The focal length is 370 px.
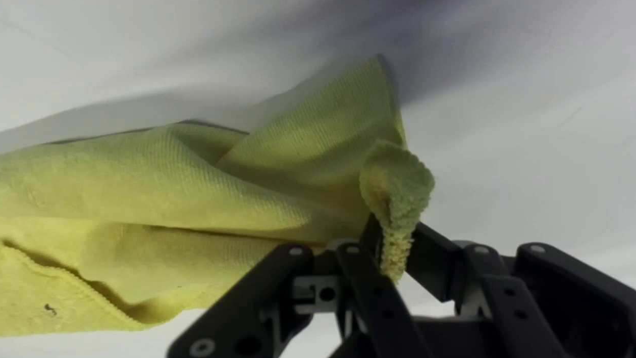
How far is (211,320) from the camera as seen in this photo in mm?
92

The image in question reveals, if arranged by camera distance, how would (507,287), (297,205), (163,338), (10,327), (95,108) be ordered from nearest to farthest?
(507,287), (297,205), (95,108), (10,327), (163,338)

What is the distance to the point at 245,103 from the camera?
0.198 meters

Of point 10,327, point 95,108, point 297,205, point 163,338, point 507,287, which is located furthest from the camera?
point 163,338

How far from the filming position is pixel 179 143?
17.5 centimetres

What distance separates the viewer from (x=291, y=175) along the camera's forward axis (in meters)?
0.194

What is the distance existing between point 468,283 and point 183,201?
0.423 ft

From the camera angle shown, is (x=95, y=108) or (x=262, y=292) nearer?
(x=262, y=292)

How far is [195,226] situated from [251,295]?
9.1 centimetres

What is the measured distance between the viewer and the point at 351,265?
0.113 m

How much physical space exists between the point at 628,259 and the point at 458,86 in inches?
7.85

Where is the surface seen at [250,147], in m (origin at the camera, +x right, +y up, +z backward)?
(-0.034, 0.016, -0.191)

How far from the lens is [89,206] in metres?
0.185

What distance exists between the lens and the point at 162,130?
0.592 ft

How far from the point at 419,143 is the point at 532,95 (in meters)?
0.064

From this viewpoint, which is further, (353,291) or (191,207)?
(191,207)

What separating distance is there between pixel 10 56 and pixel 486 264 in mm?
227

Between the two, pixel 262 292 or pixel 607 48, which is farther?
pixel 607 48

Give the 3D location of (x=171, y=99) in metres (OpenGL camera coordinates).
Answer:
(-0.076, 0.041, -0.195)

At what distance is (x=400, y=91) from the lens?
199 mm

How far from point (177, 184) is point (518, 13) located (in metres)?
0.181

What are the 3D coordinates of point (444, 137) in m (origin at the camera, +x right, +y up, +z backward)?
(0.072, 0.024, -0.214)

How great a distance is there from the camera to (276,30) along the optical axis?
181mm
